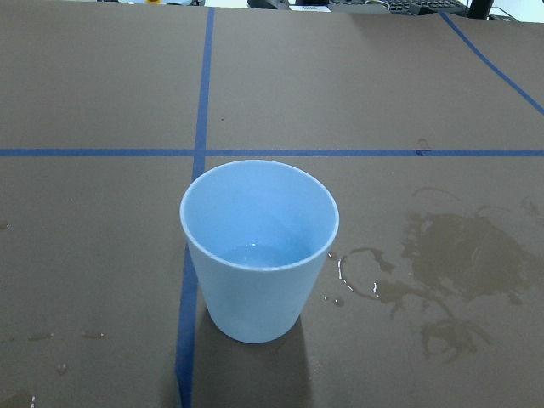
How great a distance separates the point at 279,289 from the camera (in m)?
0.176

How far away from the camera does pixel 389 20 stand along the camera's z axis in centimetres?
65.8

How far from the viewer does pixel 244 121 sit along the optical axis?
0.405 m

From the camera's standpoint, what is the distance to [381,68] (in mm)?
521

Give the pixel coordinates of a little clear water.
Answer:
(256, 253)

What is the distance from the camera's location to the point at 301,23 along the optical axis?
0.623 m

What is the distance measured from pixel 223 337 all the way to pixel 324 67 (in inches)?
15.39

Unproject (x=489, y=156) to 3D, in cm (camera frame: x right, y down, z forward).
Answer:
(21.6, -4.6, 38.9)

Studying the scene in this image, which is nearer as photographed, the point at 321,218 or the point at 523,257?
the point at 321,218

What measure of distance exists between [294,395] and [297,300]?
0.055 m

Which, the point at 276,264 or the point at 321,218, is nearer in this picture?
the point at 321,218

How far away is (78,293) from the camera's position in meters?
0.246

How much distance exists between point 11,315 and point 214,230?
0.131 metres

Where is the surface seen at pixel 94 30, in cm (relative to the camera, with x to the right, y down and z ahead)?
(-24.8, -24.1, 54.6)

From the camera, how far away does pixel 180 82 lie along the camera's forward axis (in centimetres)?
45.5

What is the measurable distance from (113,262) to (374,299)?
176mm

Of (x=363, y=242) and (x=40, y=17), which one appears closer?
(x=363, y=242)

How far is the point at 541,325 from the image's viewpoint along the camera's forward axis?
0.252 metres
